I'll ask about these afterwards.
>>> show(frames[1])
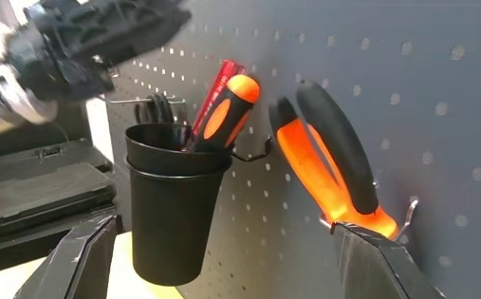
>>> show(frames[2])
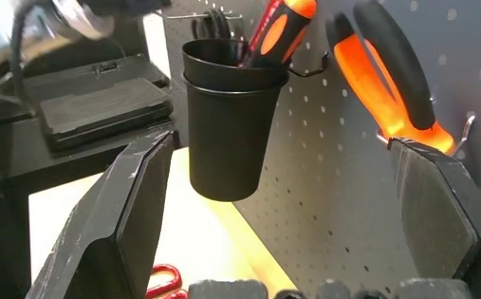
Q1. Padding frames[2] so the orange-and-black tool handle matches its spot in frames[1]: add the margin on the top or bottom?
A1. top

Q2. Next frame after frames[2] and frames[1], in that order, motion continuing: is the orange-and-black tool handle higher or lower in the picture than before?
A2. lower

